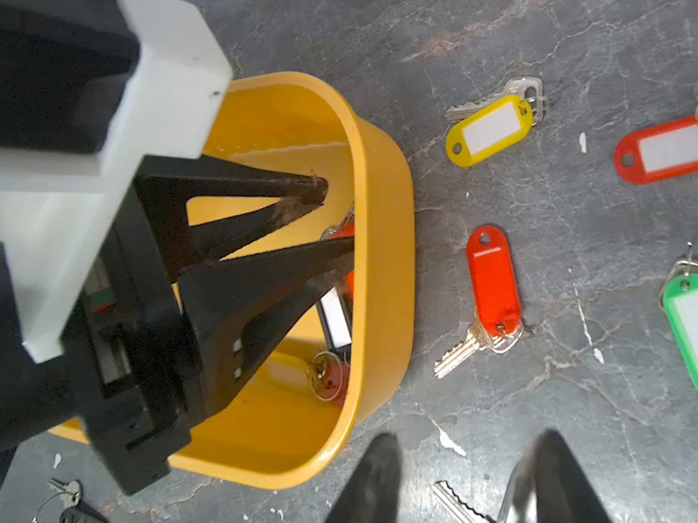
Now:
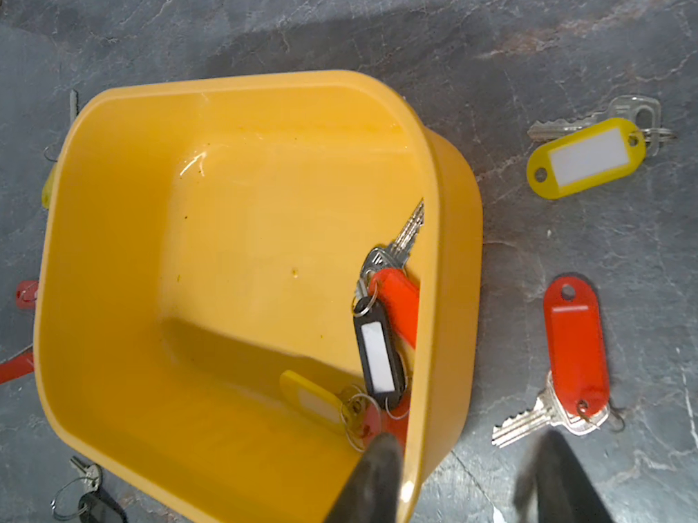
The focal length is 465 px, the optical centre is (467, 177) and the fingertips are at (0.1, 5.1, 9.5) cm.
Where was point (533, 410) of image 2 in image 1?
[465, 341]
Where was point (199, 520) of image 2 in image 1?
[200, 469]
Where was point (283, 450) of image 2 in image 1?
[257, 413]
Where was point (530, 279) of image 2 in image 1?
[455, 234]
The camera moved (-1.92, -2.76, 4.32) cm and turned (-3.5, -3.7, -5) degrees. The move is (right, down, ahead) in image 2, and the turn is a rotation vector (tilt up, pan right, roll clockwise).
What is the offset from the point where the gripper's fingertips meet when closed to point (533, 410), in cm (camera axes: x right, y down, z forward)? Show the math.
In image 1: (465, 341)
Lens distortion: small
Corrected for the turn = (465, 341) rotated by (3.5, 3.7, 5) degrees = (482, 310)
Shift in y = 310 - 410 = -100 px
Pixels from centre = 310 - 177 = 133 px
Depth = (focal length × move down - pixels from centre × move ahead) / shift = (465 × (-2.76) - 133 × 4.32) / (-100) = (-1283.4 - 574.56) / (-100) = -1857.96 / (-100) = 18.6 cm
Right of the camera ≈ 2.6 cm
Down from the camera ≈ 8.7 cm
From the fingertips = (right, down, depth) - fingertips = (2.6, 8.7, 18.6) - (0.1, 5.1, 9.5) = (2.5, 3.6, 9.1) cm
Would closing now pinch that exact spot? no
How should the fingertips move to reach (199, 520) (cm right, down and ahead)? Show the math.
In image 1: (200, 469)
Lens distortion: small
Corrected for the turn = (200, 469) rotated by (3.5, 3.7, 5) degrees = (225, 401)
Shift in y = 401 - 520 = -119 px
Pixels from centre = 401 - 177 = 224 px
Depth = (focal length × move down - pixels from centre × move ahead) / shift = (465 × (-2.76) - 224 × 4.32) / (-119) = (-1283.4 - 967.68) / (-119) = -2251.08 / (-119) = 18.9 cm
Right of the camera ≈ -10.9 cm
Down from the camera ≈ 13.0 cm
From the fingertips = (right, down, depth) - fingertips = (-10.9, 13.0, 18.9) - (0.1, 5.1, 9.5) = (-11.0, 7.9, 9.4) cm
Would closing now pinch that exact spot? no
